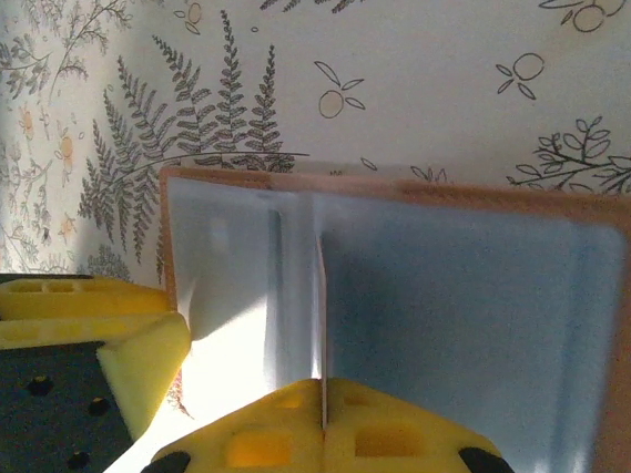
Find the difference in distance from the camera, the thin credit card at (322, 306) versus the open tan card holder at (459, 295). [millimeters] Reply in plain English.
It's 24 millimeters farther away.
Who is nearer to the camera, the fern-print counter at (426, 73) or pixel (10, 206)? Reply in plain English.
The fern-print counter at (426, 73) is nearer the lens.
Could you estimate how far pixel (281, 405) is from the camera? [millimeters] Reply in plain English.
Estimated at 78 millimeters.
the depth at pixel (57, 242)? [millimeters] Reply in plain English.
About 258 millimeters from the camera.
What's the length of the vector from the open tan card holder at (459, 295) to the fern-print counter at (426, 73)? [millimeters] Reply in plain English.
54 millimeters
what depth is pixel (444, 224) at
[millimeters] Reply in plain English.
The depth is 97 millimeters.
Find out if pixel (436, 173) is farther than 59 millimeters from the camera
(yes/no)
Yes
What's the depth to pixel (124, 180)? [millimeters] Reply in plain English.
It's about 201 millimeters away.
